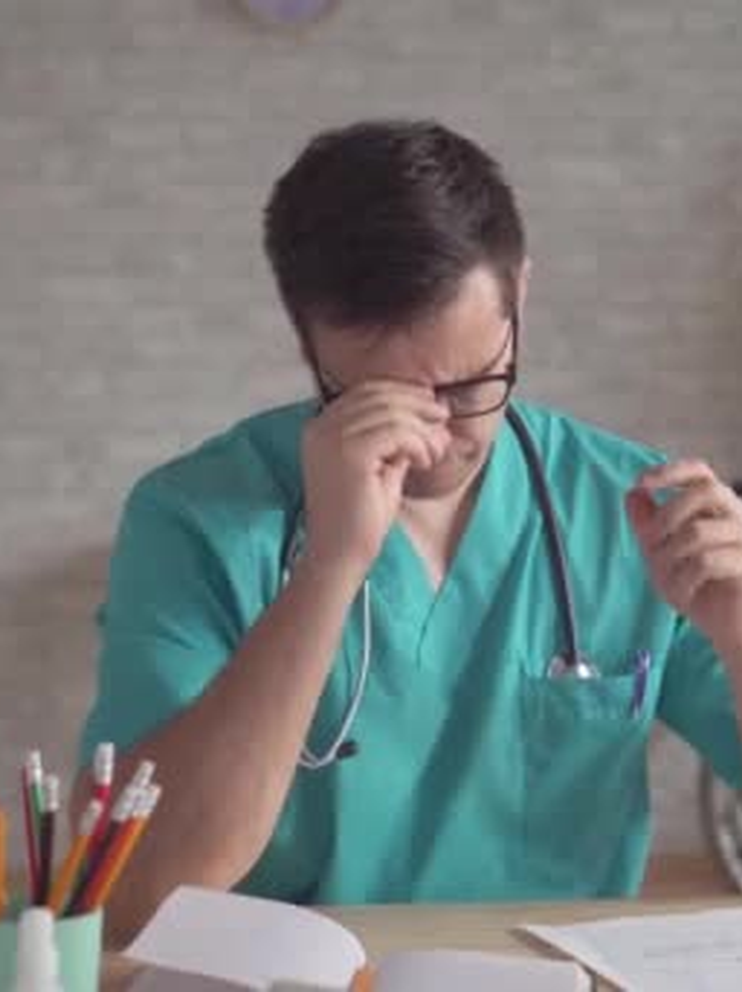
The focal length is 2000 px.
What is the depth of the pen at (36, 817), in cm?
106.2
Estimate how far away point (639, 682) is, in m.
1.648
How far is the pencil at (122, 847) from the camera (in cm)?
104.4
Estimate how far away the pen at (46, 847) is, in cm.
104.6
